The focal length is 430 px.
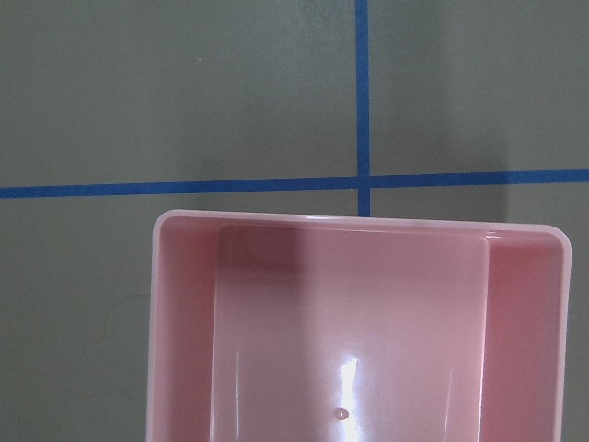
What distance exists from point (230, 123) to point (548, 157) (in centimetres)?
25.8

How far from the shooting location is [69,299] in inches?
15.01

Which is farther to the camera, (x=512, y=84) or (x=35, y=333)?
(x=35, y=333)

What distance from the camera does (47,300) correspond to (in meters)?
0.384

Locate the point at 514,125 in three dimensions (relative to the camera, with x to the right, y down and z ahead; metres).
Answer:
(0.174, -0.074, 0.337)

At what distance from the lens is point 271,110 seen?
1.174 feet

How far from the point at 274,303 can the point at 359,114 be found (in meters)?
0.172

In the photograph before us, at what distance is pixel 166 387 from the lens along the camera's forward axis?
284 mm

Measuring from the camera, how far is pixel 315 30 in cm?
35.2

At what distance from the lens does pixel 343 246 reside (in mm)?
350

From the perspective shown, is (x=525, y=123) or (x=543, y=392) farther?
(x=525, y=123)

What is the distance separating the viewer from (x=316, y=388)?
0.355 m

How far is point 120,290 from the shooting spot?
0.376 metres

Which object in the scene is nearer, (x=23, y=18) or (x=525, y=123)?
(x=525, y=123)

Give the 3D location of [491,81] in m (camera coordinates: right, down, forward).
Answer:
(0.156, -0.110, 0.338)

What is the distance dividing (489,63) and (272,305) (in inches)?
10.31

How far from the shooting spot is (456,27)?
34.0 cm

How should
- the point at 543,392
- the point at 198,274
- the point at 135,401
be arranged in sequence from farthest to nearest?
the point at 135,401, the point at 198,274, the point at 543,392

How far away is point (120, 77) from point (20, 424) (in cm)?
32.8

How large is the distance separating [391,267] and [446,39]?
189 millimetres

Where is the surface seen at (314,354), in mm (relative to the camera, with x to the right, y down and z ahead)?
(16, 113, 355)

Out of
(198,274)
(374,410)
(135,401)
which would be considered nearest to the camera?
(198,274)

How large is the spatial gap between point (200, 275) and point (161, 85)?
0.169 meters
